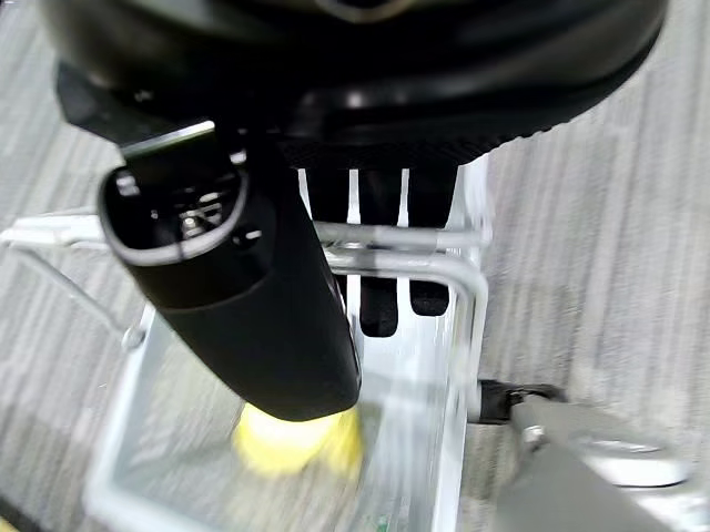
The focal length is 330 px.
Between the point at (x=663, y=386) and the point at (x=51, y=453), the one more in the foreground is the point at (x=663, y=386).
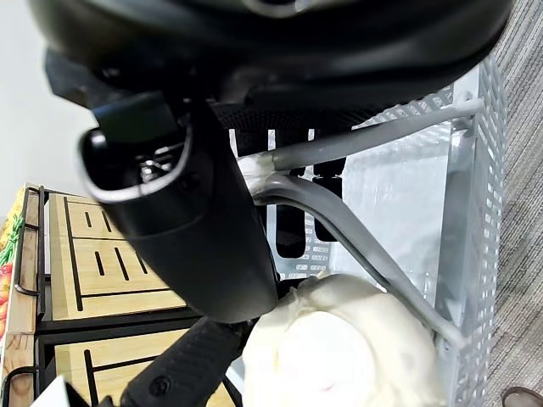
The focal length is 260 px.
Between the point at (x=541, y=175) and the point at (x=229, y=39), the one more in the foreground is the point at (x=229, y=39).
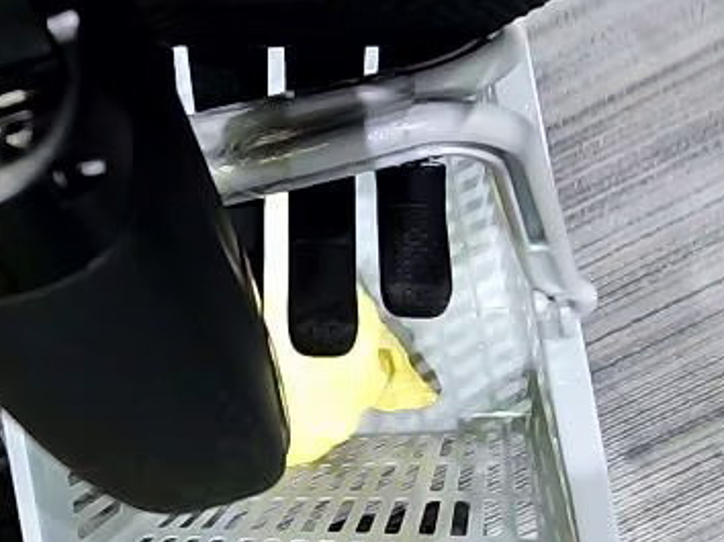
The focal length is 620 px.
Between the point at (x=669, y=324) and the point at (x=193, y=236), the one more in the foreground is the point at (x=193, y=236).
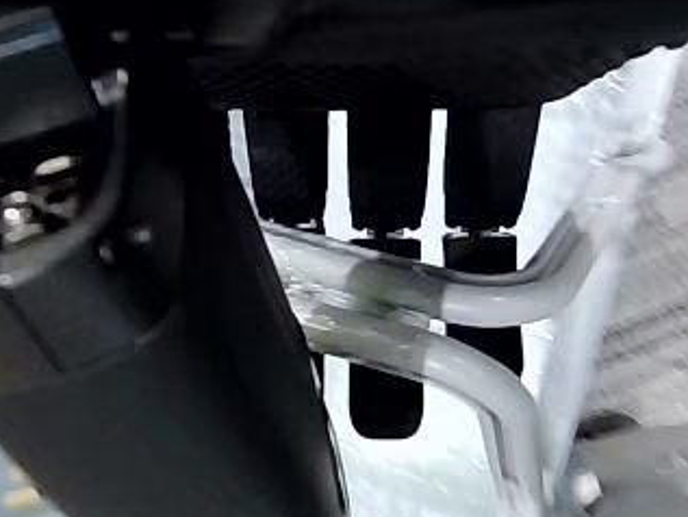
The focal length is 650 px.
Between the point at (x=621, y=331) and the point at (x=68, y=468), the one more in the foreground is the point at (x=68, y=468).
